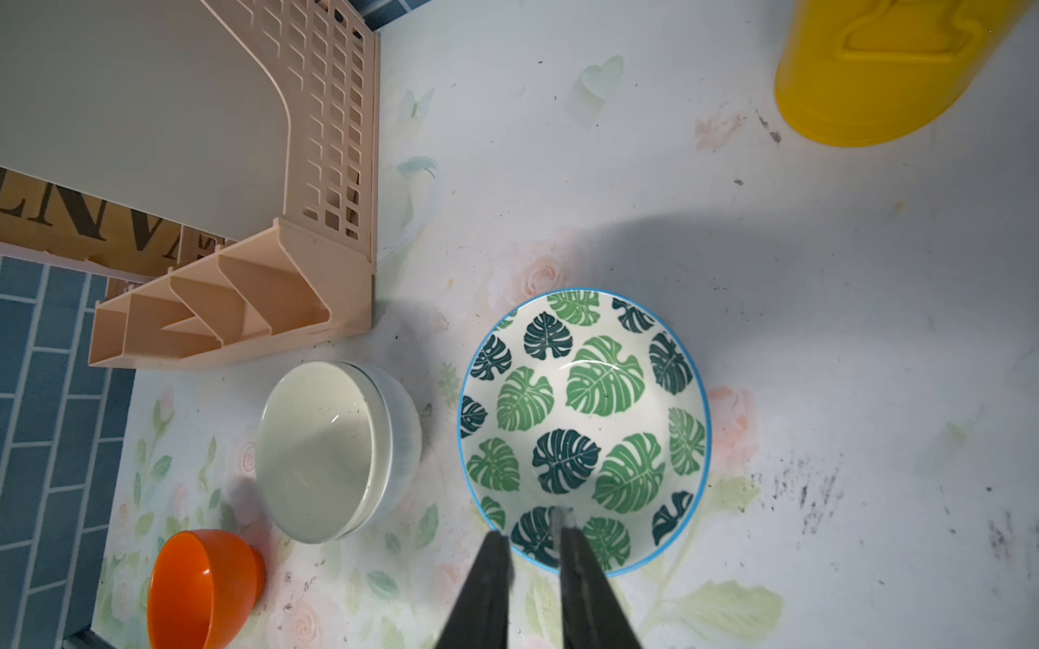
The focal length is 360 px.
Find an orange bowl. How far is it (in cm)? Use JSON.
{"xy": [200, 611], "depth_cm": 36.7}
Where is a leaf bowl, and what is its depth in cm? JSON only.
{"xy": [586, 417], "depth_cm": 22.1}
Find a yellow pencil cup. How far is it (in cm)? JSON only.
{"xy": [878, 64], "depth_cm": 16.7}
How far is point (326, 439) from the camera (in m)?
0.30
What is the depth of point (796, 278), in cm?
21.8
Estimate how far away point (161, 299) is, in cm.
39.7
